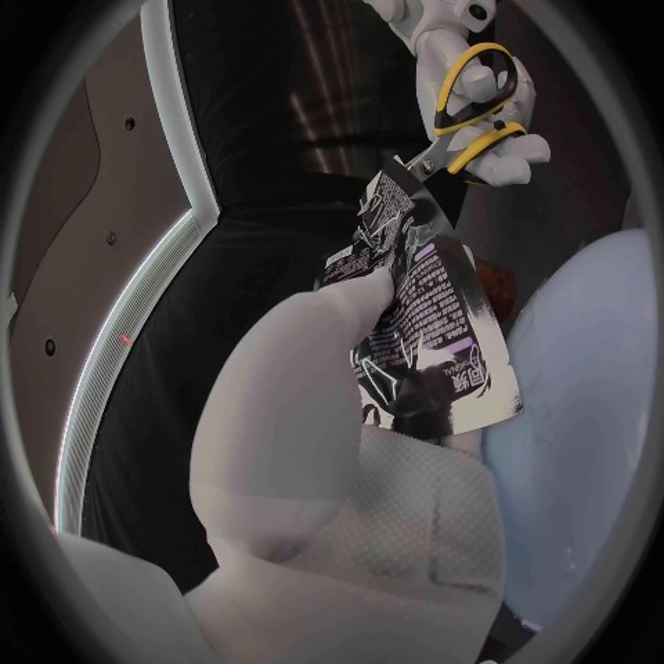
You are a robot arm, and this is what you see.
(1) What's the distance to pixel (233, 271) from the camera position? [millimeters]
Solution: ~954 millimeters
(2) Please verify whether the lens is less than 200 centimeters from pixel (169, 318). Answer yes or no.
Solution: yes
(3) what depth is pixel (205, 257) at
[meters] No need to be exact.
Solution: ~1.04 meters
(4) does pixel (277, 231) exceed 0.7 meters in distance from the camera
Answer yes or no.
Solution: yes
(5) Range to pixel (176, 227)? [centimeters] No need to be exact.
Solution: ~92 centimeters
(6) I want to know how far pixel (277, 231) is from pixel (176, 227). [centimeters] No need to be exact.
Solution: ~72 centimeters
